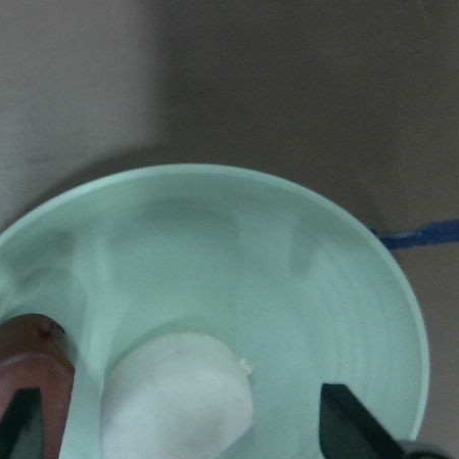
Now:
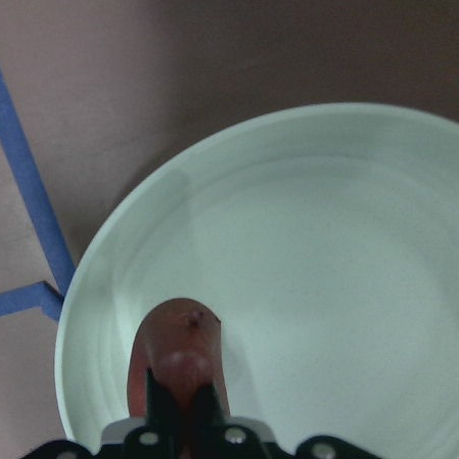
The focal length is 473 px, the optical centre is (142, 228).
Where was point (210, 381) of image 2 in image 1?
[39, 388]
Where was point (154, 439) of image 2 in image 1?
on the gripper
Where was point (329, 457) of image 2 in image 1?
on the gripper
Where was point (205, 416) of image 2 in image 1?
on the gripper
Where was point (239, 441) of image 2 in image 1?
on the gripper
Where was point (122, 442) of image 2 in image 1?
on the gripper
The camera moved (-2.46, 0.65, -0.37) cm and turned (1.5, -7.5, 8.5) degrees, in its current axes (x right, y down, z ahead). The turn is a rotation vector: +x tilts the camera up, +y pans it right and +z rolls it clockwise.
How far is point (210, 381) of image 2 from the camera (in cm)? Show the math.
Same point in image 1: (39, 388)
Lens distortion: small
With the camera's turn undone = (39, 388) rotated by (-1.5, 7.5, -8.5) degrees = (127, 408)
Disparity in x = 127 - 210 = -83 px
Pixels from centre = 127 - 142 = -15 px
Depth = (focal length * move right - pixels from centre * move ahead) / disparity = (473 * (-2.46) - (-15) * (-0.37)) / (-83) = (-1163.58 - 5.55) / (-83) = -1169.13 / (-83) = 14.1 cm
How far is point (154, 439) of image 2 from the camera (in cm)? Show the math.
Same point in image 1: it moves with the camera, so can't triangulate
Depth ~ 11.2 cm
